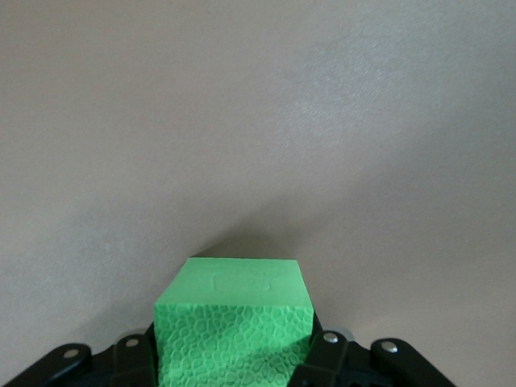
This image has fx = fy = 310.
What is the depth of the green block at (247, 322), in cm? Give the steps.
True span ≈ 5.7 cm
Edges: (155, 322), (311, 322)
Apparent span = 311 - 155 = 156 px
Depth = focal length · true span / apparent span = 310 · 5.7 / 156 = 11.3 cm
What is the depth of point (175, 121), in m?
0.167
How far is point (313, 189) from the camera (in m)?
0.171
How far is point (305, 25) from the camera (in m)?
0.164
